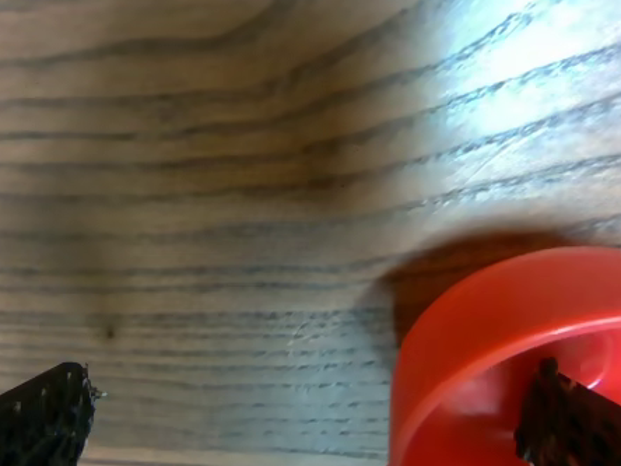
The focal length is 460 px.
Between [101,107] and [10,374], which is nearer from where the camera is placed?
[101,107]

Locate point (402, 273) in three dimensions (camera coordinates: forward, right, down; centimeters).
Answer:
(9.7, 2.0, 0.9)

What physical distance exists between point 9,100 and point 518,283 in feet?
0.35

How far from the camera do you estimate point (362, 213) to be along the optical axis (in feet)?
0.31

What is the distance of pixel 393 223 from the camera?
94 millimetres

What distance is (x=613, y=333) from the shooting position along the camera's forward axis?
9.2 cm

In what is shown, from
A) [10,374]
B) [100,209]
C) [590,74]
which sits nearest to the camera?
[590,74]

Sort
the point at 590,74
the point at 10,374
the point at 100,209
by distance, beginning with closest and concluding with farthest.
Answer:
the point at 590,74 < the point at 100,209 < the point at 10,374

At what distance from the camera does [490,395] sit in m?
0.10

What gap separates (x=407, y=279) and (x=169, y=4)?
0.07 m

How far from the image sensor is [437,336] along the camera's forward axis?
7.6 centimetres

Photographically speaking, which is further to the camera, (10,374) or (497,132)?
(10,374)

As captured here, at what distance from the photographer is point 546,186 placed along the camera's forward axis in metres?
0.09

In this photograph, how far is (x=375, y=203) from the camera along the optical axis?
9.3cm

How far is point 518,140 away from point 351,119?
0.104 feet

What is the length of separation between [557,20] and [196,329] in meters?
0.10

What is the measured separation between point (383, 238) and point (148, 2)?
0.213 ft

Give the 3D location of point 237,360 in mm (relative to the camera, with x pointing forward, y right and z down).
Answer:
(110, -18, 31)

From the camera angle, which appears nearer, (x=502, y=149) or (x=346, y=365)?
(x=502, y=149)

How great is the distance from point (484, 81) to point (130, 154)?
7.2 centimetres

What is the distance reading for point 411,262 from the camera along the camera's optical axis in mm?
96

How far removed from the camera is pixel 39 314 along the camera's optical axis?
0.371ft

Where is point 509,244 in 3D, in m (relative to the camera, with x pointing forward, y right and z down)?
(0.092, 0.041, 0.002)
